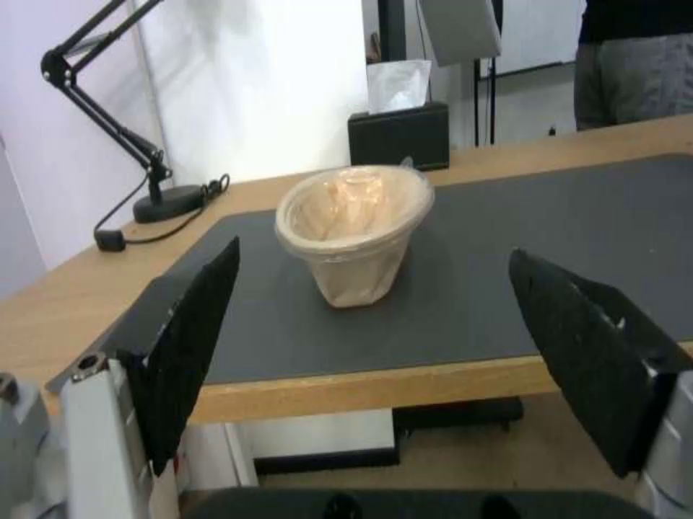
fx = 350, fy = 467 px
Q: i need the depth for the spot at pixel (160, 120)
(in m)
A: 0.857 meters
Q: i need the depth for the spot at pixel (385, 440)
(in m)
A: 1.247 meters
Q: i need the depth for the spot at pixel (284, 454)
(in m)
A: 1.292 meters
